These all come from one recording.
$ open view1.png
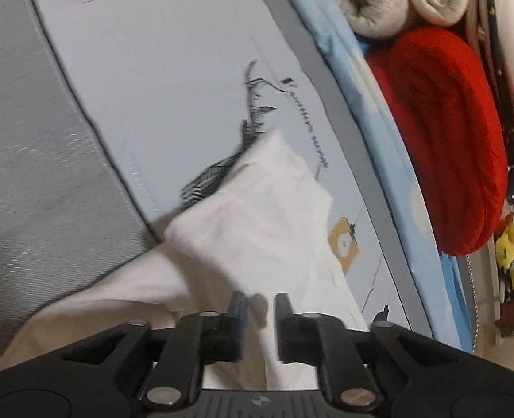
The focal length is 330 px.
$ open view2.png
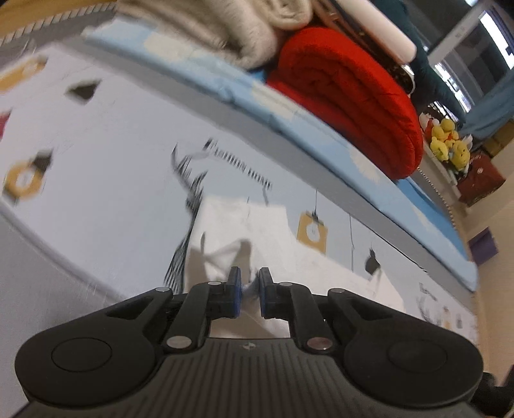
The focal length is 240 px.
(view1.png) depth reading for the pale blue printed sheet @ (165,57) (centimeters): 25
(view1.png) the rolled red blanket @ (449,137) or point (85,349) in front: point (85,349)
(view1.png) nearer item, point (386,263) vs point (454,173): point (386,263)
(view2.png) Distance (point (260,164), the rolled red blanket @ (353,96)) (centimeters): 37
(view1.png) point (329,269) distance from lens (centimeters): 37
